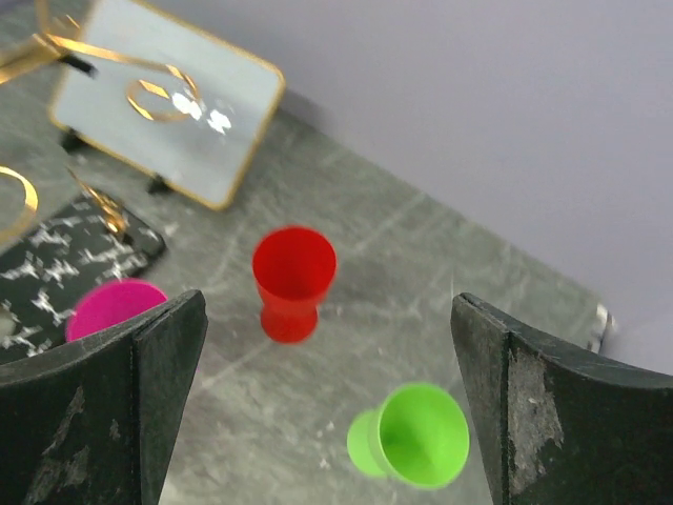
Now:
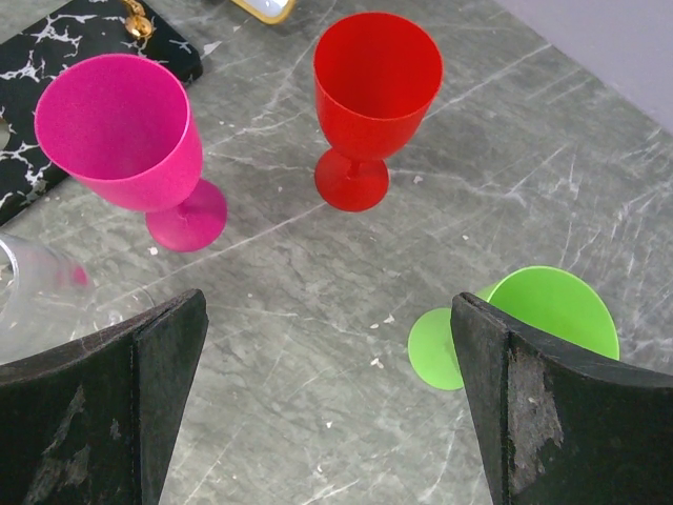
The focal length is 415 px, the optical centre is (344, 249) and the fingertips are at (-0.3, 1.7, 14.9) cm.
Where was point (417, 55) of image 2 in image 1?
[321, 253]
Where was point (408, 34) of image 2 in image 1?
[313, 240]
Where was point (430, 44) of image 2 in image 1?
[328, 245]
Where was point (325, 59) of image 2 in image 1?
[259, 264]
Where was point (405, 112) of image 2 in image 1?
[317, 292]
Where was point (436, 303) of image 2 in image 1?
[364, 406]
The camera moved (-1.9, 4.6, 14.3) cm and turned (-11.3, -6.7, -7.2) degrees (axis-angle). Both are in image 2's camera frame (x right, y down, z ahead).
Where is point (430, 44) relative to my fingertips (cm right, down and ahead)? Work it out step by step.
Match in image 1: (328, 245)
Lens distortion: small
Corrected for the turn = (328, 245) rotated by (11.3, 6.7, 7.2) degrees = (383, 163)
Shift in y = 163 - 44 = 119 px
Pixels from centre = 163 - 249 = -86 px
Depth = (focal length * move down - pixels from centre * move ahead) / shift = (415 * 4.6 - (-86) * 14.3) / 119 = (1909 - (-1229.8)) / 119 = 3138.8 / 119 = 26.4 cm
Right of the camera ~ 5.5 cm
Down from the camera ~ -13.2 cm
From the fingertips = (right, down, depth) - fingertips = (5.5, -13.2, 26.4) - (-0.3, 1.7, 14.9) = (5.8, -14.9, 11.5) cm
Is that point where the fingertips would close? no
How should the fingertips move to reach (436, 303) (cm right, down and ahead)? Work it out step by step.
Match in image 1: (364, 406)
Lens distortion: small
Corrected for the turn = (364, 406) rotated by (11.3, 6.7, 7.2) degrees = (397, 323)
Shift in x = 397 - 436 = -39 px
Pixels from centre = 397 - 344 = 53 px
Depth = (focal length * move right - pixels from centre * move ahead) / shift = (415 * (-1.9) - 53 * 14.3) / (-39) = (-788.5 - 757.9) / (-39) = -1546.4 / (-39) = 39.7 cm
Right of the camera = (x - centre x) * depth / focal length = (436 - 344) * 39.7 / 415 = 8.8 cm
Down from the camera = (y - centre y) * depth / focal length = (303 - 249) * 39.7 / 415 = 5.2 cm
From the fingertips = (right, down, depth) - fingertips = (8.8, 5.2, 39.7) - (-0.3, 1.7, 14.9) = (9.1, 3.5, 24.8) cm
Is that point where the fingertips would close? no
